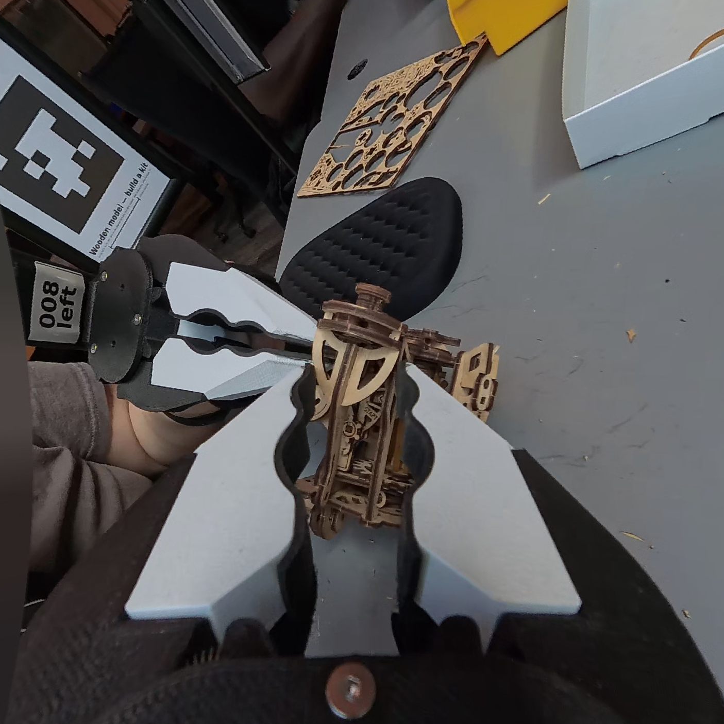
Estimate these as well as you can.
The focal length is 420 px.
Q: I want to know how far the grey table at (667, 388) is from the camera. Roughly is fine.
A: 0.17 m
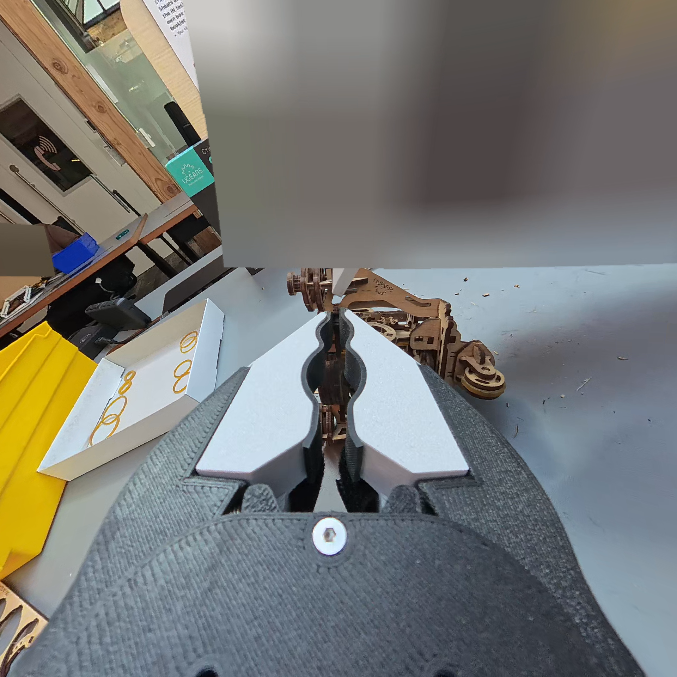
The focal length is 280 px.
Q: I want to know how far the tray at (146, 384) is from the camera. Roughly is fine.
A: 0.37 m
